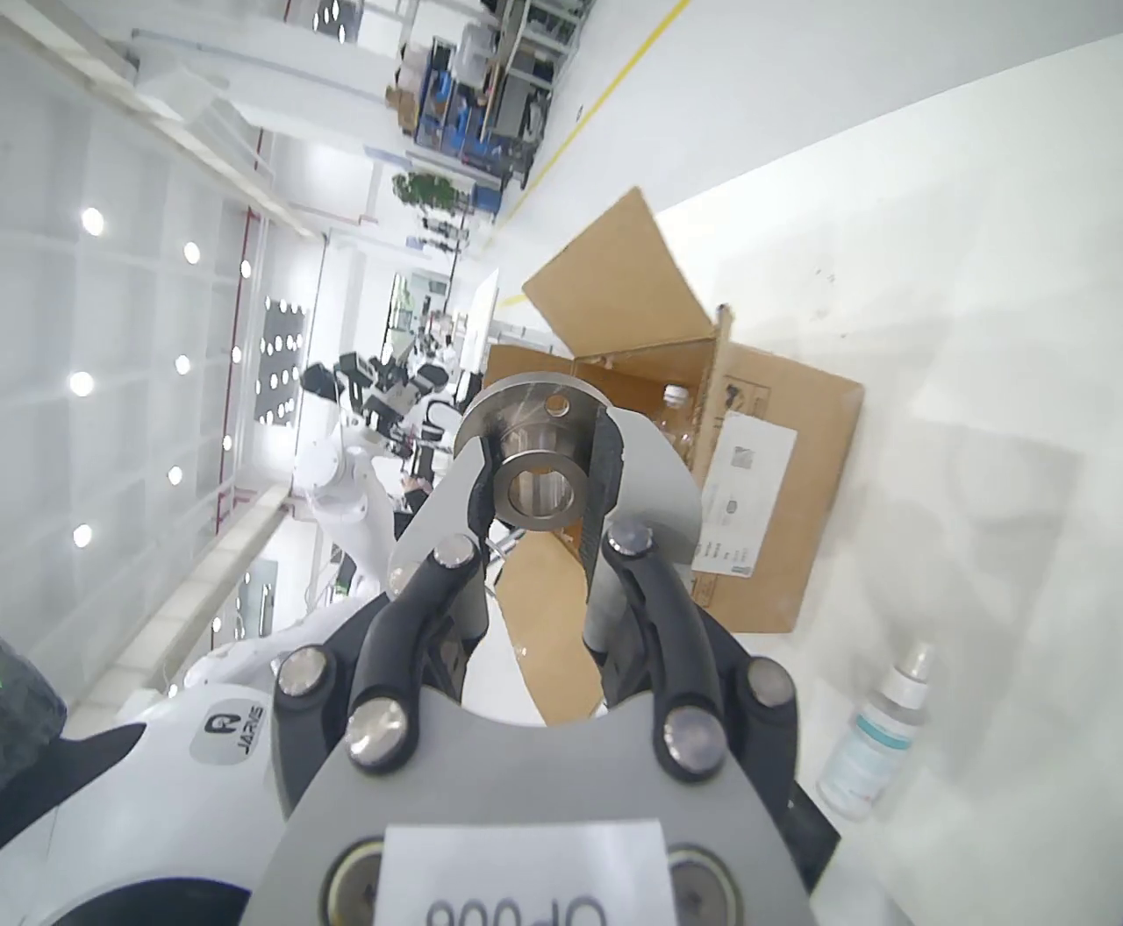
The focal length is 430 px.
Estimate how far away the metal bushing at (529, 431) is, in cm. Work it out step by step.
Real size ≈ 4.7 cm
Opposite edges: (508, 523), (544, 373)
Size in pixels = √((544 − 508)² + (523 − 373)²) = 154 px
Depth = focal length × real size / size in pixels = 430 × 4.7 / 154 = 13.1 cm
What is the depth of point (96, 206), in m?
3.339
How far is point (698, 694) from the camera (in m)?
0.062
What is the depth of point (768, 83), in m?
1.385
